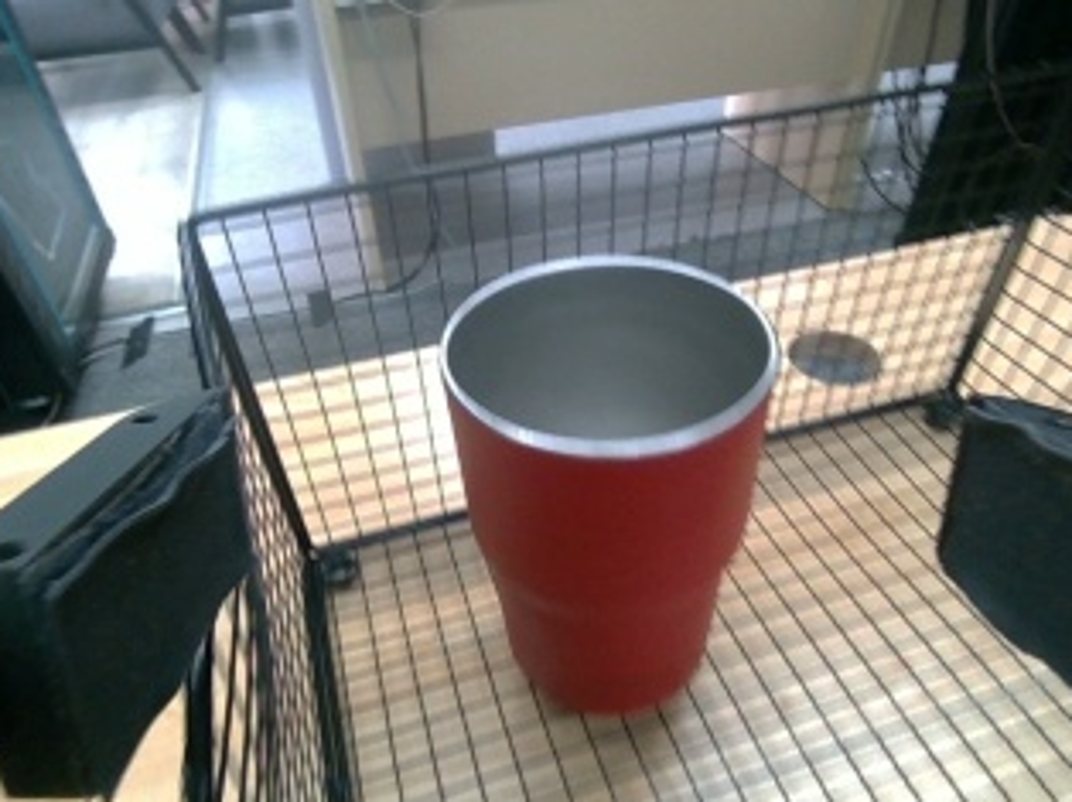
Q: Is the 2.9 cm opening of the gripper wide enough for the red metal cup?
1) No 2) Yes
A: 1
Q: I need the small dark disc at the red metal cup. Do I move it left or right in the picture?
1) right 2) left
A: 2
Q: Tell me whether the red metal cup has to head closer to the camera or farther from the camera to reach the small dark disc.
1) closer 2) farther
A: 2
